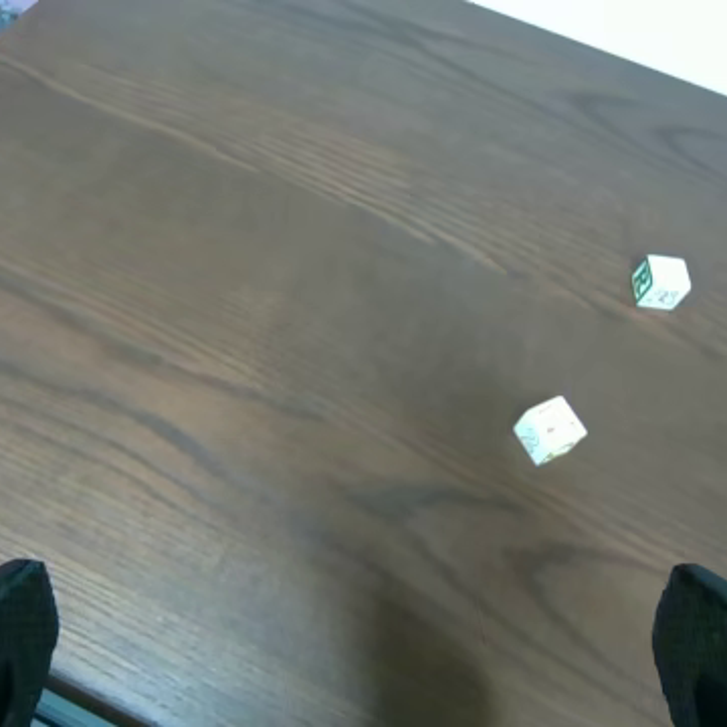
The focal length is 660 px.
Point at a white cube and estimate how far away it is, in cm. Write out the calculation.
Position in the image: (550, 431)
Endpoints: (525, 445), (574, 413)
Span in the image = sqrt((574 - 525)**2 + (445 - 413)**2) = 59 px
Actual span ~ 3.8 cm
Depth = focal length * actual span / span in the image = 660 * 3.8 / 59 = 42.5 cm
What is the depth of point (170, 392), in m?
0.44
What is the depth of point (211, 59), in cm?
61.3
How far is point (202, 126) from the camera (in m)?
0.57
